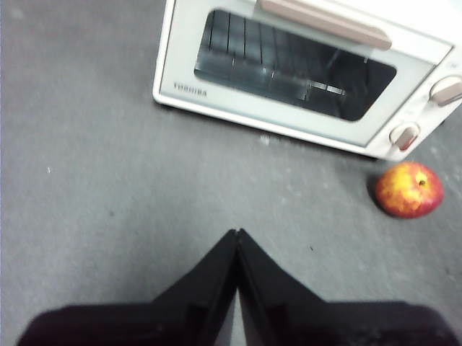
Prompt: I need the approach-axis distance from the fingertips to the apple. Roughly is fine.
Response: 275 millimetres.

Prompt: For alignment with the apple, what lateral step should the arm take? Roughly is fine.
Response: 216 millimetres right.

